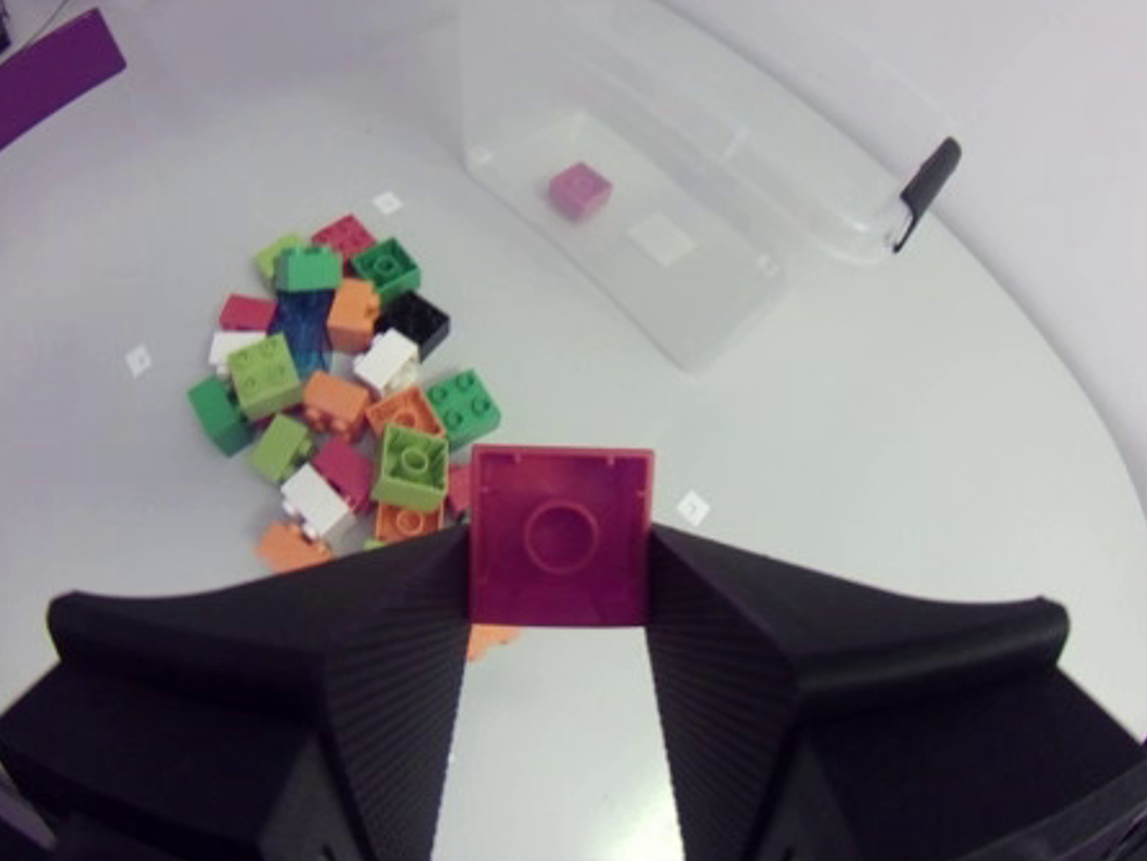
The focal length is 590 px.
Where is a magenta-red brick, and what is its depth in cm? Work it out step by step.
Pixel: (558, 540)
Opposite edges: (556, 628), (561, 447)
Apparent span = sqrt((561 - 556)^2 + (628 - 447)^2) = 181 px
Real span: about 3.3 cm
Depth = focal length * real span / apparent span = 590 * 3.3 / 181 = 10.8 cm
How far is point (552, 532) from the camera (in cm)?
10.2
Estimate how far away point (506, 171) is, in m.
0.37
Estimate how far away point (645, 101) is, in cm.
22.3
